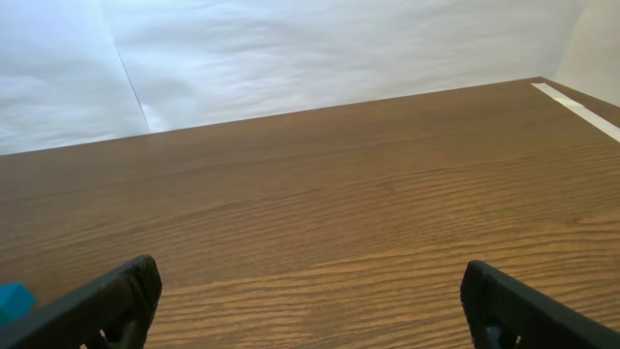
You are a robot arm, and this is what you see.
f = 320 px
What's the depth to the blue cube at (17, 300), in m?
approximately 0.286 m
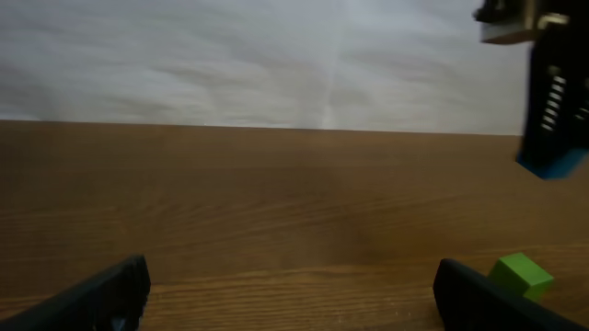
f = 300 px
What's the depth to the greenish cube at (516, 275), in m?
approximately 0.247 m
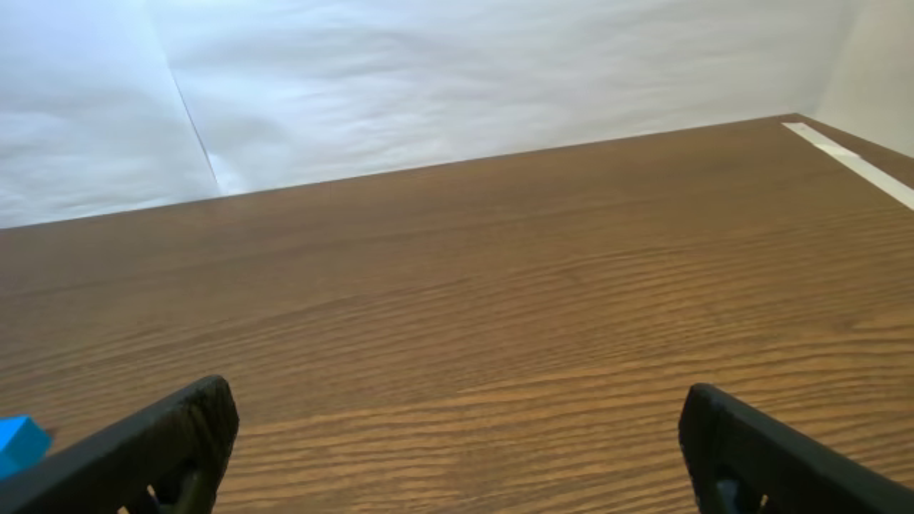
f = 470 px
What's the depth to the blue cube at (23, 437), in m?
approximately 0.286 m
